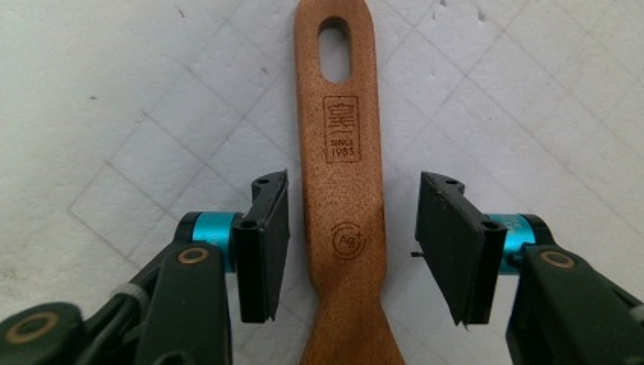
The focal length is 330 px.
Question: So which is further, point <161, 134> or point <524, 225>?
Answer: Point <161, 134>

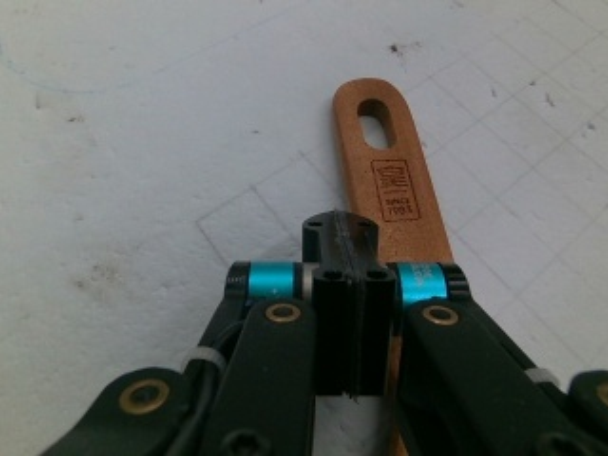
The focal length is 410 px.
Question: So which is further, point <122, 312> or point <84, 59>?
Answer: Point <84, 59>

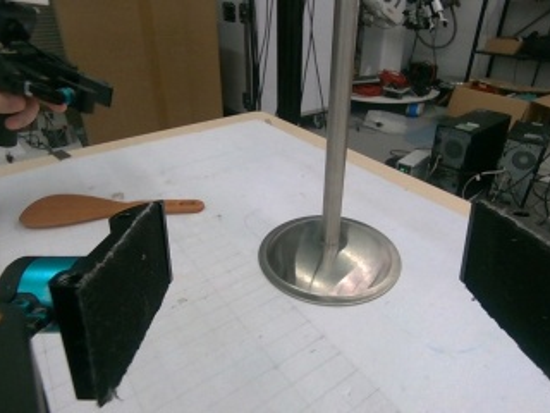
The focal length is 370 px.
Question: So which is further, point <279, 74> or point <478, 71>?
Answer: Point <478, 71>

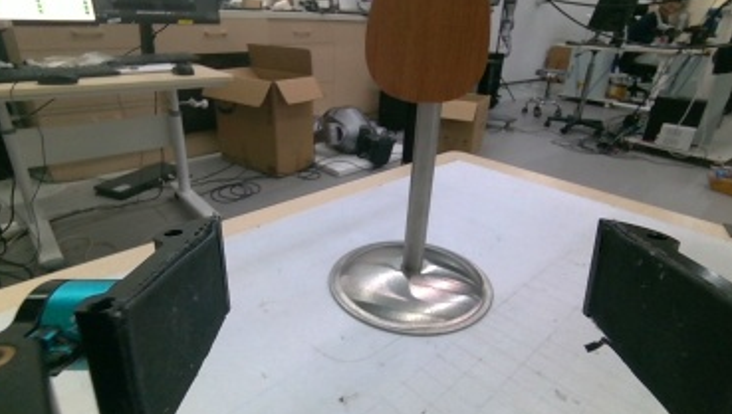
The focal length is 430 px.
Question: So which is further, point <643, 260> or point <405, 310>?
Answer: Point <405, 310>

